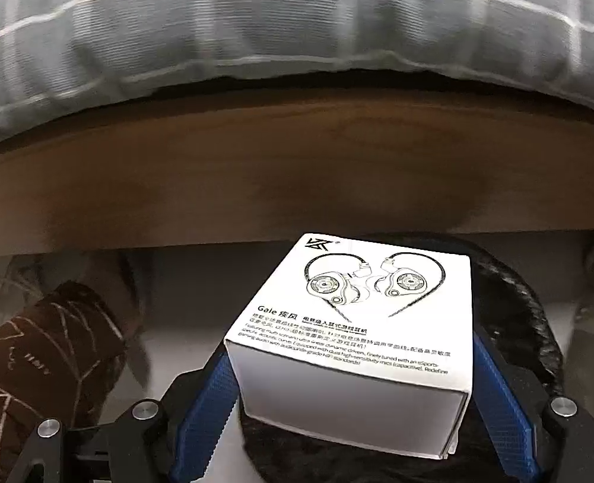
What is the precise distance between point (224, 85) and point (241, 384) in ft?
0.43

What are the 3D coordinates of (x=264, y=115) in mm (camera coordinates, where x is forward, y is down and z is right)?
(172, -62, -17)

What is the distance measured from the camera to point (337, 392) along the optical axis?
0.09 metres

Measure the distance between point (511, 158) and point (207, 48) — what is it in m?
0.19

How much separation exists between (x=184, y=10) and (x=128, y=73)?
0.108 ft

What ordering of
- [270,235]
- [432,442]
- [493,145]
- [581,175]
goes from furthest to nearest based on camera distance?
[270,235]
[581,175]
[493,145]
[432,442]

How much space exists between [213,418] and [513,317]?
1.006 feet

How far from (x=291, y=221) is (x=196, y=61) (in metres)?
0.18

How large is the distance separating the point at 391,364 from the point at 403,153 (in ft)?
0.47

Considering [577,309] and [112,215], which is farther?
[577,309]

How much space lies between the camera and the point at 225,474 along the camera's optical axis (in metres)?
0.46

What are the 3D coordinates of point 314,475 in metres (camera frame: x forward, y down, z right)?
(0.282, 0.211, 0.008)

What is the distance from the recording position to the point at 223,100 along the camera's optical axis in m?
0.17

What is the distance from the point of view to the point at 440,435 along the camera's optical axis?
0.09 meters

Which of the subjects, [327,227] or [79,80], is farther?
[327,227]

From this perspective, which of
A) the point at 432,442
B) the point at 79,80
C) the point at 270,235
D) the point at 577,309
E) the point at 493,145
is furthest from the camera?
the point at 577,309

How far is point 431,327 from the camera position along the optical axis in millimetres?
99

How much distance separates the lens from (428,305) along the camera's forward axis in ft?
0.35

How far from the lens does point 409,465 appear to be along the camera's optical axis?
14.03 inches

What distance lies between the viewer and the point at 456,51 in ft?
0.37

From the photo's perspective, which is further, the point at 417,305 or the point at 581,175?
the point at 581,175

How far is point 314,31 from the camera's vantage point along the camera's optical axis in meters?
0.11

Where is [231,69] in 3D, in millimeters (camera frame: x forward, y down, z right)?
(123, -63, -26)
